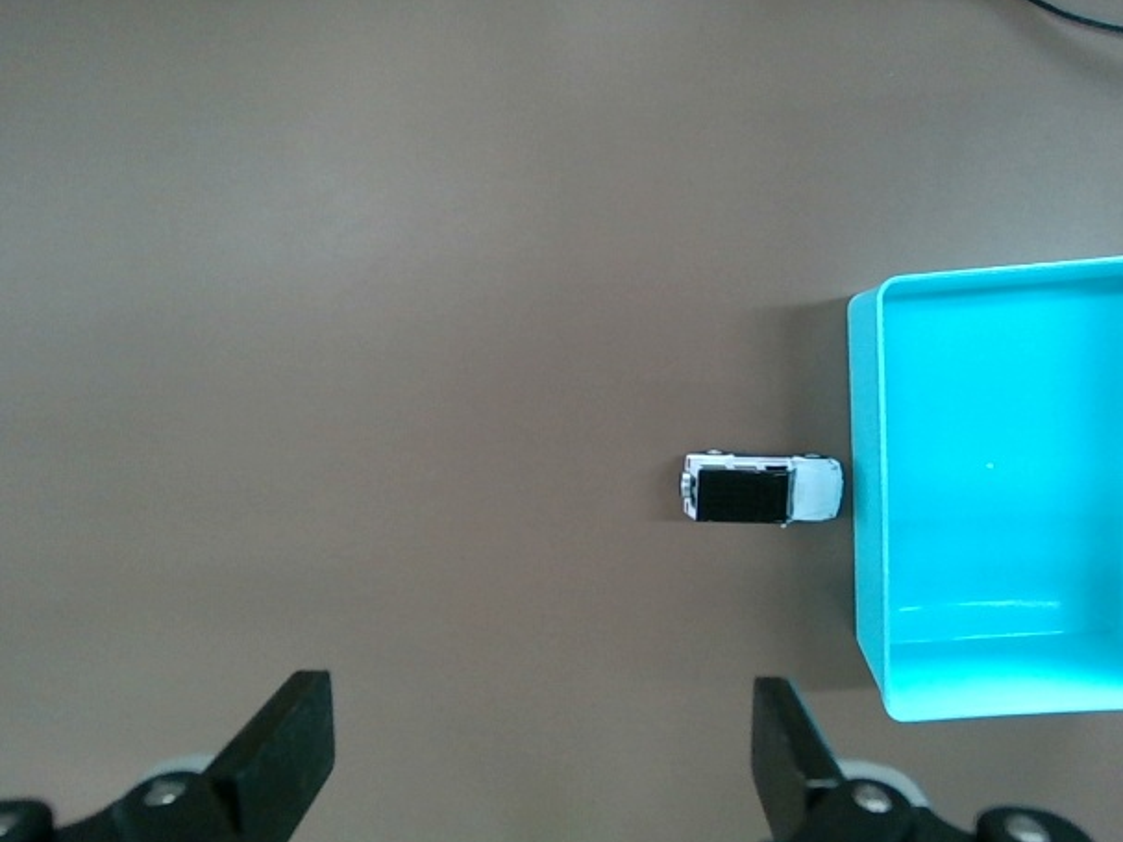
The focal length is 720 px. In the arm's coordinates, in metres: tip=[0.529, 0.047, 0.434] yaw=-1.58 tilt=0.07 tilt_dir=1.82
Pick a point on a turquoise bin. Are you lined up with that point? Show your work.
Turquoise bin: at (864, 519)
Where the gripper would land: (611, 431)
Offset right in the picture ≈ 0.195 m
Offset up in the picture ≈ -0.063 m
Picture right, in the arm's axes = (cos(yaw), sin(yaw)) = (cos(-1.58), sin(-1.58)) = (-0.009, -1.000)
Picture up, in the arm's axes = (-sin(yaw), cos(yaw)) = (1.000, -0.009)
Move = offset right × picture right + offset up × picture up = 0.195 × (-0.009, -1.000) + (-0.063) × (1.000, -0.009) = (-0.065, -0.194) m
Target = tip + move = (0.529, 0.047) + (-0.065, -0.194) = (0.464, -0.147) m
Distance to move = √((-0.065)² + (-0.194)²) = 0.205 m
Lined up (within 0.02 m)? 0.205 ≥ 0.02, so no
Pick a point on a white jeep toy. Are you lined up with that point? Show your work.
White jeep toy: at (763, 491)
Where the gripper would land: (611, 431)
Offset right in the picture ≈ 0.117 m
Offset up in the picture ≈ -0.042 m
Picture right, in the arm's axes = (cos(yaw), sin(yaw)) = (cos(-1.58), sin(-1.58)) = (-0.009, -1.000)
Picture up, in the arm's axes = (-sin(yaw), cos(yaw)) = (1.000, -0.009)
Move = offset right × picture right + offset up × picture up = 0.117 × (-0.009, -1.000) + (-0.042) × (1.000, -0.009) = (-0.043, -0.117) m
Target = tip + move = (0.529, 0.047) + (-0.043, -0.117) = (0.486, -0.070) m
Distance to move = √((-0.043)² + (-0.117)²) = 0.125 m
Lined up (within 0.02 m)? 0.125 ≥ 0.02, so no
